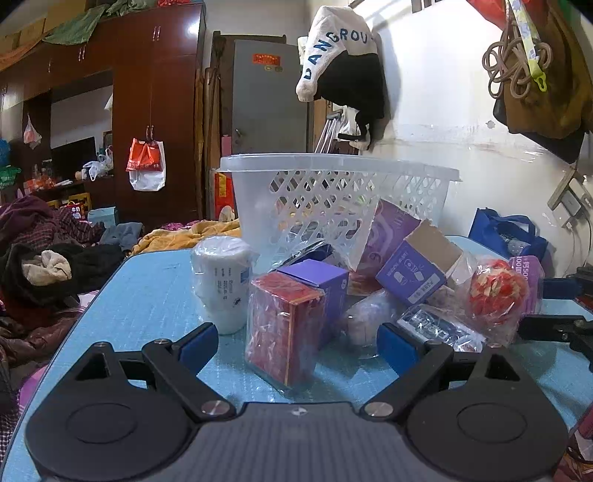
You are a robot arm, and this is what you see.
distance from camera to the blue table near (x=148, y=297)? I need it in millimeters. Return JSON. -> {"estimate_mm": 259}
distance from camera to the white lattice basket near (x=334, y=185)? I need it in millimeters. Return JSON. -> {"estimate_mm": 258}
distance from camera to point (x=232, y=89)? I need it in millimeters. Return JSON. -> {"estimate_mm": 2246}
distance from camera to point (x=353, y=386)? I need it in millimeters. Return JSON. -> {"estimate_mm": 164}
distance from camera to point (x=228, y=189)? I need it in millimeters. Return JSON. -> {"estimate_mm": 2495}
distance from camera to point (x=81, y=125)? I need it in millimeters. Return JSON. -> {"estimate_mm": 2001}
